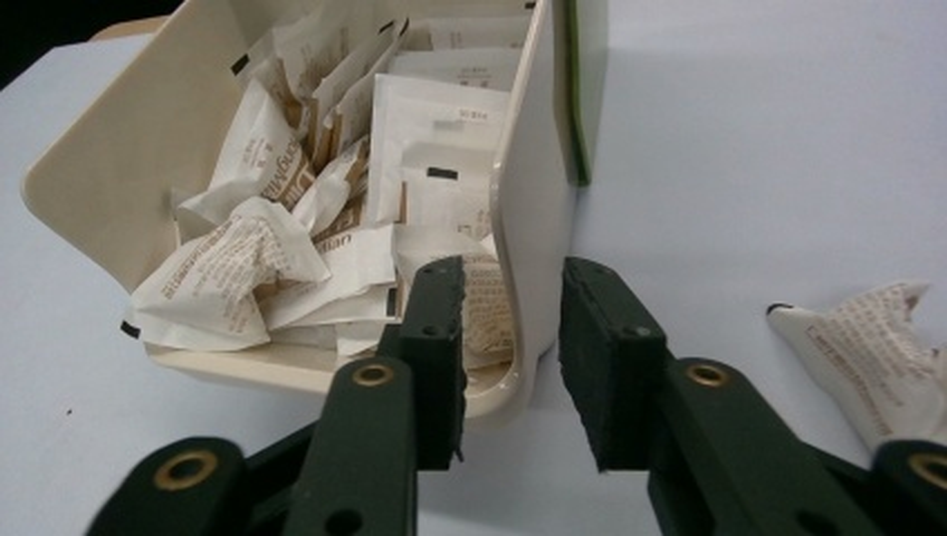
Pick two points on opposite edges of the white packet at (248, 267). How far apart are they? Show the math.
Actual span ~ 5.5 cm
Endpoints: (171, 345), (294, 222)
Apparent span = sqrt((294 - 171)**2 + (345 - 222)**2) = 174 px
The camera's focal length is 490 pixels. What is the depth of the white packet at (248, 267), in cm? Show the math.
Depth = focal length * actual span / apparent span = 490 * 5.5 / 174 = 15.5 cm
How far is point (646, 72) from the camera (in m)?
0.269
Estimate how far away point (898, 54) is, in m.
0.231
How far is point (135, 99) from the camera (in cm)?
15.5
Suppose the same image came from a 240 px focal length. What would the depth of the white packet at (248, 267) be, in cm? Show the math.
Depth = focal length * actual span / apparent span = 240 * 5.5 / 174 = 7.6 cm
